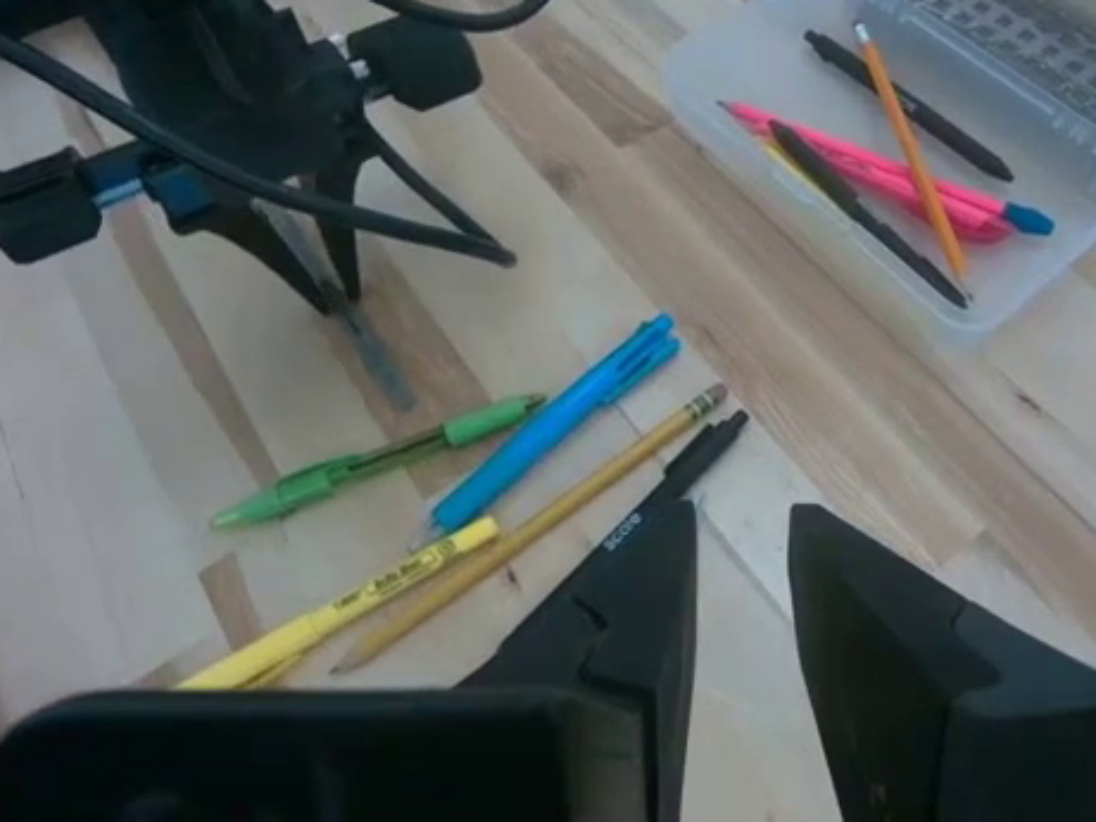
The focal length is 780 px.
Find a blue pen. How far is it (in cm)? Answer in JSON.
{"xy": [552, 419], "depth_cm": 32.5}
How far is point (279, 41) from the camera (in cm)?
26.4
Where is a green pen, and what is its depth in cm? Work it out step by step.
Pixel: (372, 469)
Edge pixels: (212, 524), (544, 394)
Size in the image = sqrt((544 - 212)**2 + (524 - 394)**2) = 357 px
Real size ~ 14.4 cm
Distance from the camera = focal length * real size / size in the image = 780 * 14.4 / 357 = 31.5 cm
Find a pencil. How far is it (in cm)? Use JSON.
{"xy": [562, 511], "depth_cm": 31.4}
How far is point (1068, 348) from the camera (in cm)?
35.5
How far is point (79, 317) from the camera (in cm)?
36.4
